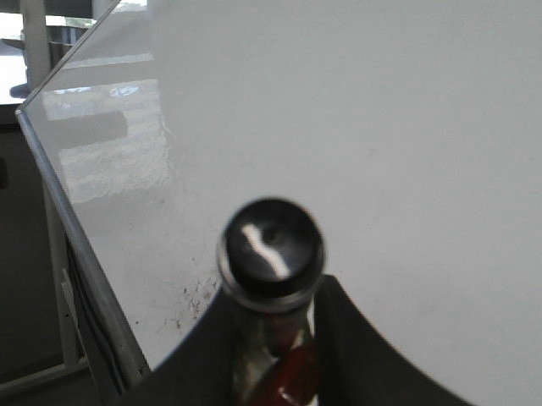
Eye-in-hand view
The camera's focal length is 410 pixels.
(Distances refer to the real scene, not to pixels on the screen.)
Q: Tell me the distance between the spot at pixel (x=123, y=97) and the spot at pixel (x=168, y=128).
A: About 5.5 inches apart.
Q: Could you figure out which of the spot at pixel (x=123, y=97) and the spot at pixel (x=136, y=201) is farther away?
A: It's the spot at pixel (x=123, y=97).
Q: i need the depth for the spot at pixel (x=245, y=311)
A: It's 2.8 inches away.
Q: Which lies at the greater depth: the spot at pixel (x=399, y=385) or the spot at pixel (x=168, y=128)?
A: Farther: the spot at pixel (x=168, y=128)
